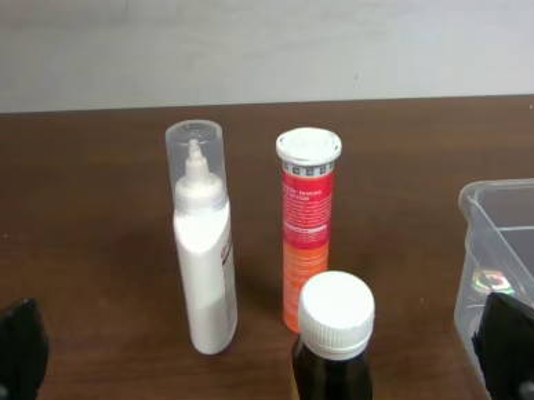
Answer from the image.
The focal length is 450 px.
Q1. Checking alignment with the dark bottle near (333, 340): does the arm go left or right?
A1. right

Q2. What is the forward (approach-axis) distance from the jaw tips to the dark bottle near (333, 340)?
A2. about 5.1 cm

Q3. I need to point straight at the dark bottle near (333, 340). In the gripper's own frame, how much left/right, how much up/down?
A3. 2.6 cm right; 6.3 cm down

